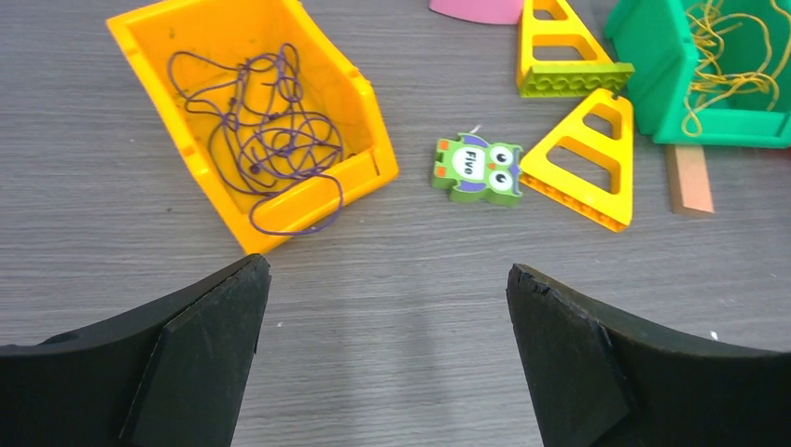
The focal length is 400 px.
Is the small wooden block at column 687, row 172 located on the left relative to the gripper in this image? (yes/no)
no

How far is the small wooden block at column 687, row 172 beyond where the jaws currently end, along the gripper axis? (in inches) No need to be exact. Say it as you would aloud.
seven inches

